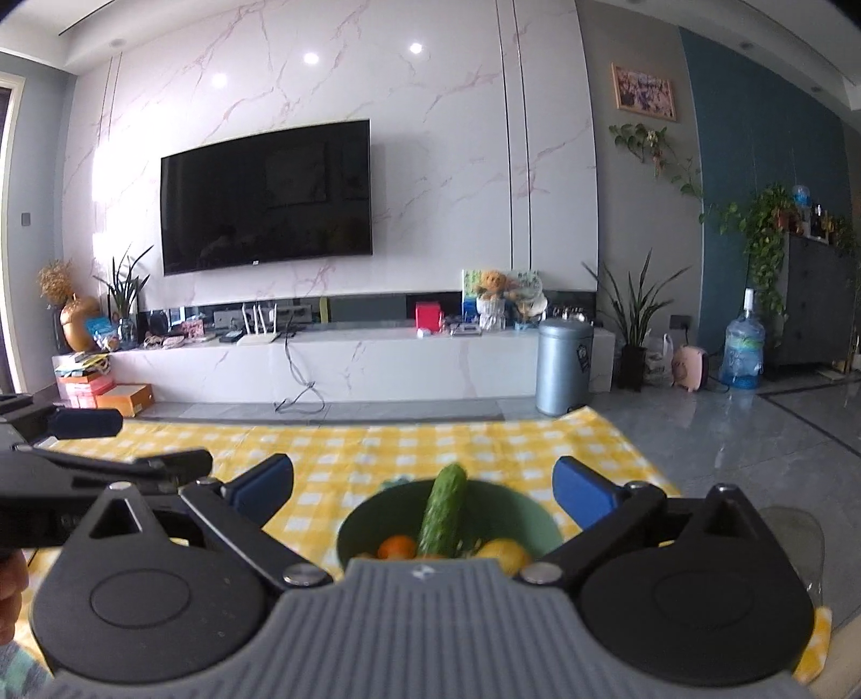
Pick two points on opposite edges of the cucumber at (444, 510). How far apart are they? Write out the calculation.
True span ~ 3.2 cm
Edge pixels: (425, 507), (458, 513)
Span in pixels = sqrt((458 - 425)**2 + (513 - 507)**2) = 34 px
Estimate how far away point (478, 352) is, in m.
1.887
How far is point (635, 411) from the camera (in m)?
1.712
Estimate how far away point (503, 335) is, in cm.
187.7
